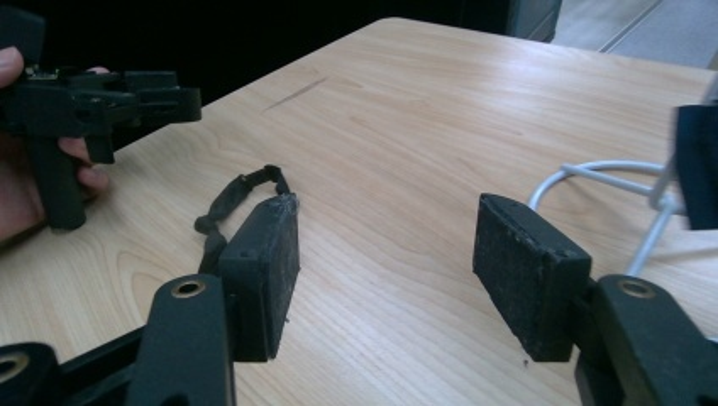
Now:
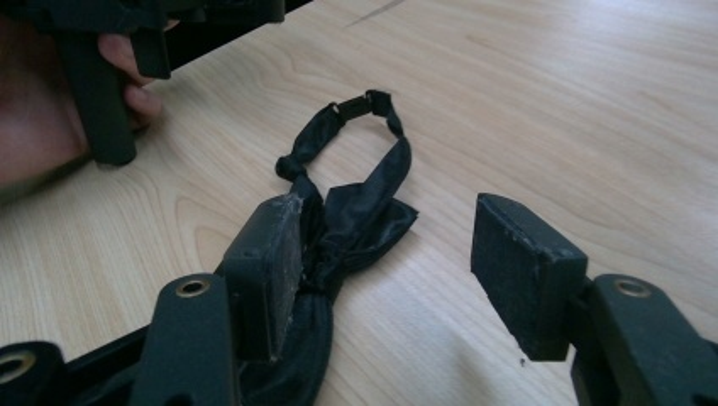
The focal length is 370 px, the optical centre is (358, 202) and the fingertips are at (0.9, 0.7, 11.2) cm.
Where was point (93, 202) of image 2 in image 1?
[48, 259]
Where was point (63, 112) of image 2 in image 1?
[25, 190]
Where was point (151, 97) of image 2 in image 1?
[100, 174]
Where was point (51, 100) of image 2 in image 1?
[15, 181]
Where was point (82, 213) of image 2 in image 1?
[37, 269]
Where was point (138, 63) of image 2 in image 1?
[89, 153]
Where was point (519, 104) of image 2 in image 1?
[378, 169]
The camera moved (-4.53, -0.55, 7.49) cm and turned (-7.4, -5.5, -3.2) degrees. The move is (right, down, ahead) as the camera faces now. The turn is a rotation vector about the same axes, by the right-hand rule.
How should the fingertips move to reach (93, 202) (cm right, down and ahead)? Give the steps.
In image 1: (48, 259)
Lens distortion: small, but the shift is too small to rely on once the turn is undone
Estimated depth ≈ 21.0 cm
Right of the camera ≈ -15.2 cm
Down from the camera ≈ 0.0 cm
Offset = (right, down, depth) - fingertips = (-15.2, 0.0, 21.0) - (0.9, 0.7, 11.2) = (-16.1, -0.7, 9.8) cm
Between the fingers? no
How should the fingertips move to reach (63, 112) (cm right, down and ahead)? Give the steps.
In image 1: (25, 190)
Lens distortion: small
Without the rotation = (25, 190) rotated by (7.4, 5.5, 3.2) degrees = (82, 128)
Shift in x = 82 - 63 = 19 px
Pixels from centre = 82 - 358 = -276 px
Depth = (focal length * move right - pixels from centre * move ahead) / shift = (370 * (-4.53) - (-276) * 7.49) / 19 = (-1676.1 - (-2067.24)) / 19 = 391.14 / 19 = 20.6 cm
Right of the camera ≈ -16.6 cm
Down from the camera ≈ -5.1 cm
Offset = (right, down, depth) - fingertips = (-16.6, -5.1, 20.6) - (0.9, 0.7, 11.2) = (-17.5, -5.8, 9.4) cm
Between the fingers? no
